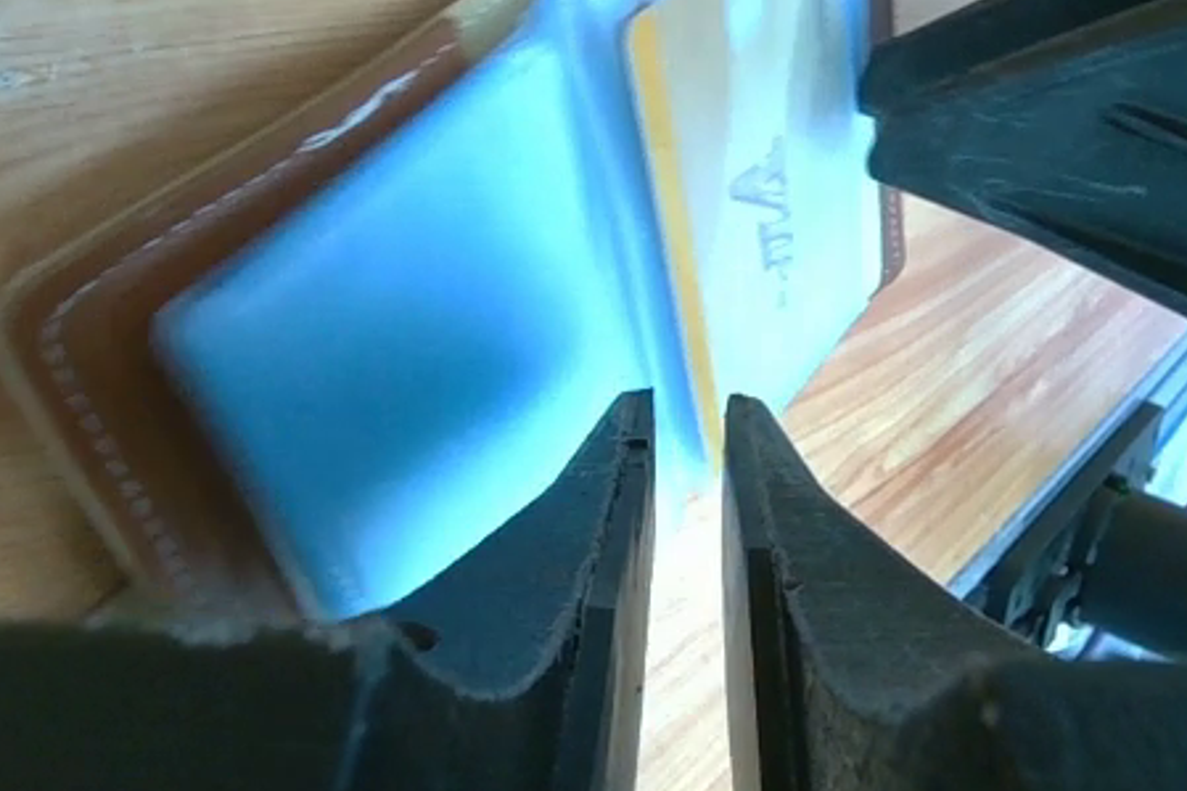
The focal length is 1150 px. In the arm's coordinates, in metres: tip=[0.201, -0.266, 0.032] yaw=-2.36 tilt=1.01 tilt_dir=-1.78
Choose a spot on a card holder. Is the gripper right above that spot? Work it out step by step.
Card holder: at (72, 321)
Going straight down, the gripper lands at: (582, 374)
Offset right in the picture ≈ -0.062 m
Offset up in the picture ≈ 0.028 m
Picture right, in the arm's axes = (cos(yaw), sin(yaw)) = (cos(-2.36), sin(-2.36)) = (-0.710, -0.704)
Picture up, in the arm's axes = (-sin(yaw), cos(yaw)) = (0.704, -0.710)
Move = offset right × picture right + offset up × picture up = -0.062 × (-0.710, -0.704) + 0.028 × (0.704, -0.710) = (0.064, 0.024) m
New position = tip + move = (0.201, -0.266) + (0.064, 0.024) = (0.265, -0.242) m
Distance to move = √(0.064² + 0.024²) = 0.068 m
Lined up (within 0.02 m)? 0.068 ≥ 0.02, so no
